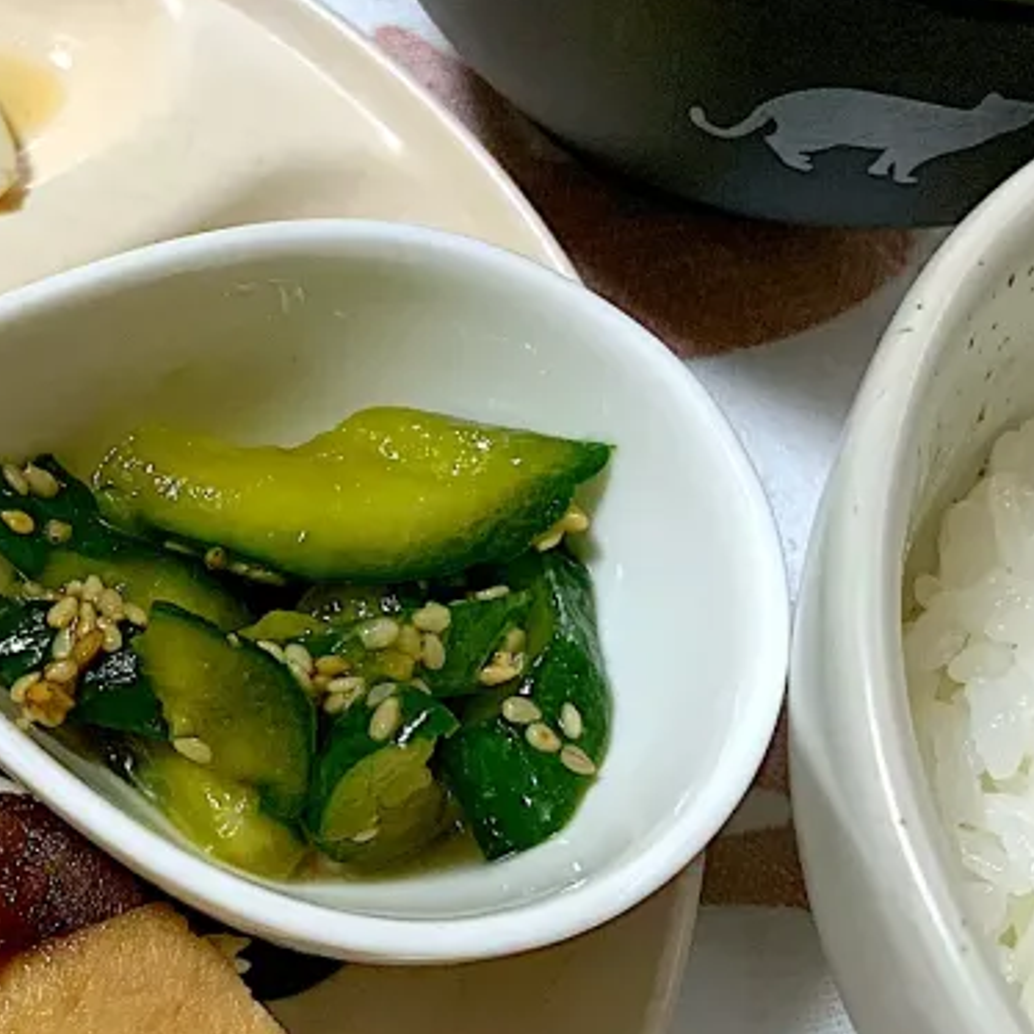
How much jaw opening does the sliced cucumber piece at <349, 496> require (m)? -> 0.015
Could you tell me how long the sliced cucumber piece at <349, 496> is in the real world (m)? -> 0.046
How far is it from the sliced cucumber piece at <349, 496> over to the cucumber pickle at <308, 628> (m)? -> 0.013
what is distance of the small white dish at <305, 380> to the camera
(Unit: m) -> 0.249
